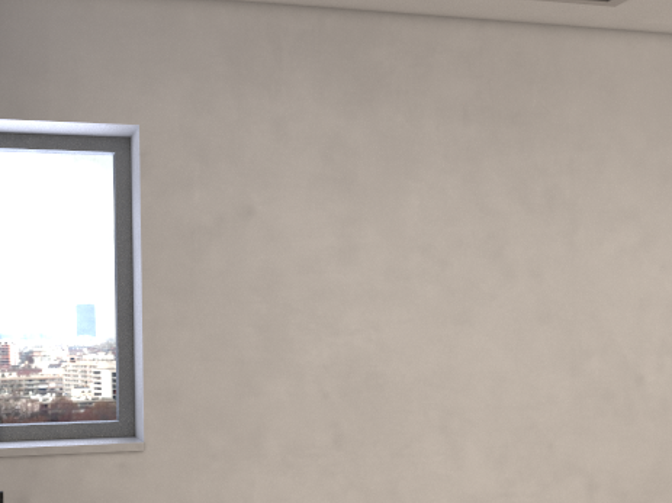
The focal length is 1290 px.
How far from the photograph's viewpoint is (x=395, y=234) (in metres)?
6.18

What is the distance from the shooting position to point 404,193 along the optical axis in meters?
6.20

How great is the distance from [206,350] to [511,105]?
1924 mm

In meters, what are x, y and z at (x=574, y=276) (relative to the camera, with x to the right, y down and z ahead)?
(1.20, 0.12, 6.40)

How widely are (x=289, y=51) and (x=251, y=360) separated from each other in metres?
1.45

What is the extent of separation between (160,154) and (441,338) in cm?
158

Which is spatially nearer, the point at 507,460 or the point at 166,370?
the point at 166,370

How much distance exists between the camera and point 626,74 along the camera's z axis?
21.5 feet

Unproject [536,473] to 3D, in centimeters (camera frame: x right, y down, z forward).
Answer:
(99, 110, 628)

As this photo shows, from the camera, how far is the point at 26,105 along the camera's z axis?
5.79 metres

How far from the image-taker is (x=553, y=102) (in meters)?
6.44

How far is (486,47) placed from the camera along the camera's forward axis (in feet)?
20.9

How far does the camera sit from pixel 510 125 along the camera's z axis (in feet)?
20.9

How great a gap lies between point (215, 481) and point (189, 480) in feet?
0.39

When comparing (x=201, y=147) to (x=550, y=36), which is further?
(x=550, y=36)

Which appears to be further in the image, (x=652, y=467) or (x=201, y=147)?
(x=652, y=467)

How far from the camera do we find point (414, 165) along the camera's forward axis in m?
6.22

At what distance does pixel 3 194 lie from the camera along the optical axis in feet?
20.2

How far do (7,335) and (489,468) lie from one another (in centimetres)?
236

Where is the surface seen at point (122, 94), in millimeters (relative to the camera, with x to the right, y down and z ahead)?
(-940, -691, 5898)

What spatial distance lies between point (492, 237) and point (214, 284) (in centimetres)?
139
